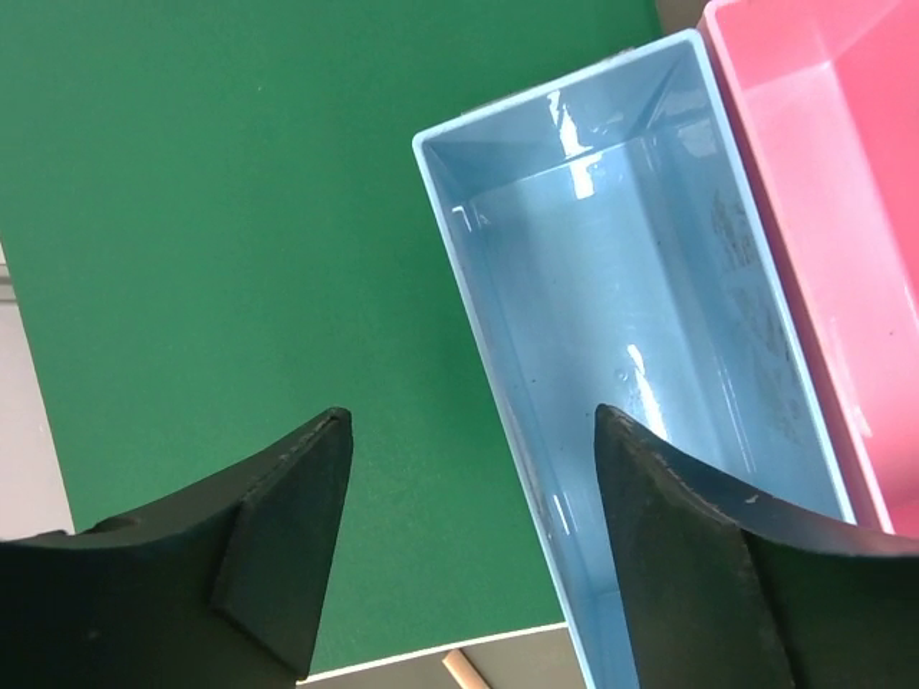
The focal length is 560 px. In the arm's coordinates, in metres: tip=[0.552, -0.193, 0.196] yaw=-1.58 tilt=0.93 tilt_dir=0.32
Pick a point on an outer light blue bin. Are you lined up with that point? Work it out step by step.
Outer light blue bin: at (592, 200)
Where the gripper would land if it went straight down: (545, 393)
Error right in the picture ≈ 0.017 m
Error up in the picture ≈ 0.073 m
Picture right, in the arm's axes = (cos(yaw), sin(yaw)) = (cos(-1.58), sin(-1.58)) = (-0.009, -1.000)
Picture up, in the arm's axes = (-sin(yaw), cos(yaw)) = (1.000, -0.009)
Move = error right * picture right + error up * picture up = 0.017 * (-0.009, -1.000) + 0.073 * (1.000, -0.009) = (0.073, -0.018) m
New position = tip + move = (0.552, -0.193) + (0.073, -0.018) = (0.625, -0.211) m
Distance to move = sqrt(0.073^2 + (-0.018)^2) = 0.075 m
Lined up (within 0.02 m)? 0.075 >= 0.02, so no
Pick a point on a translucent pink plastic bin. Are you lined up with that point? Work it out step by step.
Translucent pink plastic bin: at (819, 78)
Where the gripper would land if it went straight down: (545, 393)
Error right in the picture ≈ 0.094 m
Error up in the picture ≈ 0.115 m
Picture right, in the arm's axes = (cos(yaw), sin(yaw)) = (cos(-1.58), sin(-1.58)) = (-0.009, -1.000)
Picture up, in the arm's axes = (-sin(yaw), cos(yaw)) = (1.000, -0.009)
Move = error right * picture right + error up * picture up = 0.094 * (-0.009, -1.000) + 0.115 * (1.000, -0.009) = (0.114, -0.095) m
New position = tip + move = (0.552, -0.193) + (0.114, -0.095) = (0.666, -0.288) m
Distance to move = sqrt(0.114^2 + (-0.095)^2) = 0.148 m
Lined up (within 0.02 m)? 0.148 >= 0.02, so no
